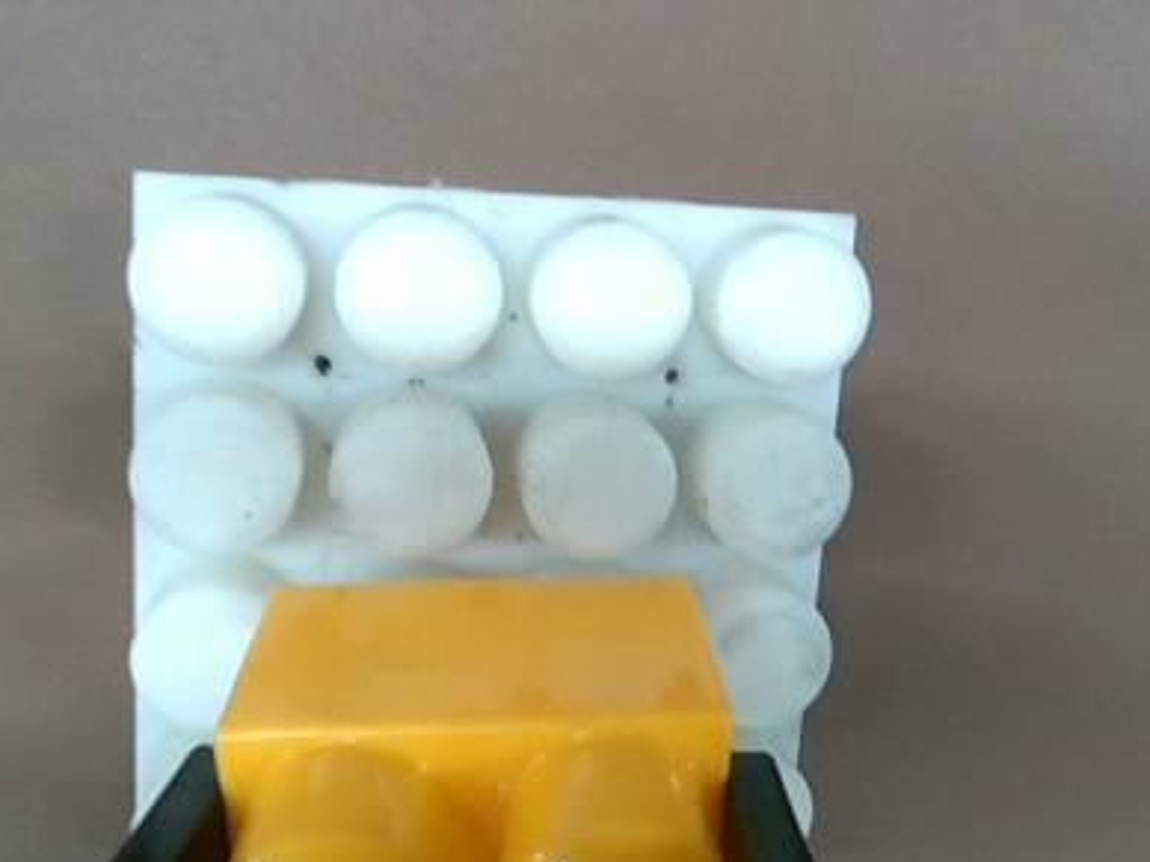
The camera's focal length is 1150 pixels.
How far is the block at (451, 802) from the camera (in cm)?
13.9
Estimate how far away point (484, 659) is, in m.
0.15
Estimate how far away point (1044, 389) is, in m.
0.23
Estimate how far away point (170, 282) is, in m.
0.18
